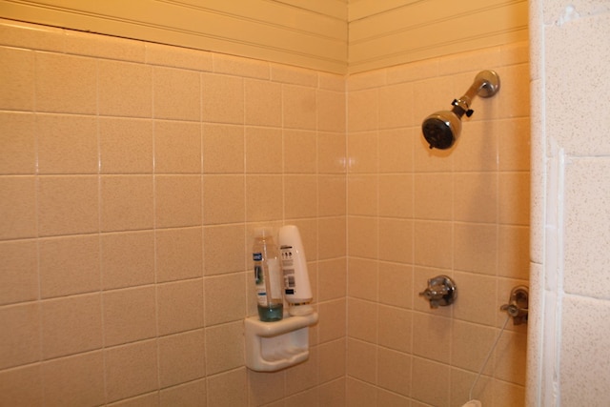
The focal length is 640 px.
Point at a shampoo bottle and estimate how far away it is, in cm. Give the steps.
Location: (268, 276)
Edges: (262, 228), (272, 320)
Size in pixels = sqrt((272 - 262)**2 + (320 - 228)**2) = 93 px
True size ~ 20.0 cm
Depth = focal length * true size / size in pixels = 640 * 20.0 / 93 = 137.6 cm
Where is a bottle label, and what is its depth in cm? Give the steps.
Location: (288, 270)
Edges: (286, 246), (290, 295)
Size in pixels = sqrt((290 - 286)**2 + (295 - 246)**2) = 49 px
True size ~ 10.6 cm
Depth = focal length * true size / size in pixels = 640 * 10.6 / 49 = 138.4 cm
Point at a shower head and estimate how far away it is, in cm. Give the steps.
Location: (452, 118)
Edges: (428, 143), (496, 73)
Size in pixels = sqrt((496 - 428)**2 + (143 - 73)**2) = 98 px
True size ~ 18.6 cm
Depth = focal length * true size / size in pixels = 640 * 18.6 / 98 = 121.5 cm
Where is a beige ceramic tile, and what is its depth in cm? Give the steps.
Location: (104, 46)
Edges: (66, 40), (143, 52)
Size in pixels = sqrt((143 - 66)**2 + (52 - 40)**2) = 78 px
True size ~ 14.6 cm
Depth = focal length * true size / size in pixels = 640 * 14.6 / 78 = 119.8 cm
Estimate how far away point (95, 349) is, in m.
1.21
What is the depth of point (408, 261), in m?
1.48
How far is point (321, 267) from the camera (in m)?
1.56
